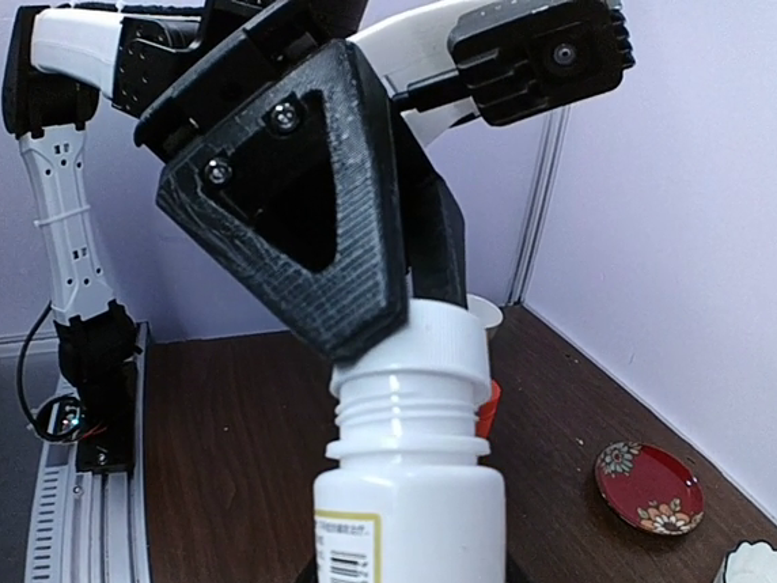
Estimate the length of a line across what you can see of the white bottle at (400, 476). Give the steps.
True span ≈ 2.8 cm
Opposite edges: (321, 476), (500, 476)
Span in pixels = 500 - 321 = 179 px
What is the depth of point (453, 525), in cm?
6.1
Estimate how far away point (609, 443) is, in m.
0.575
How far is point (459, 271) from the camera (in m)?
0.114
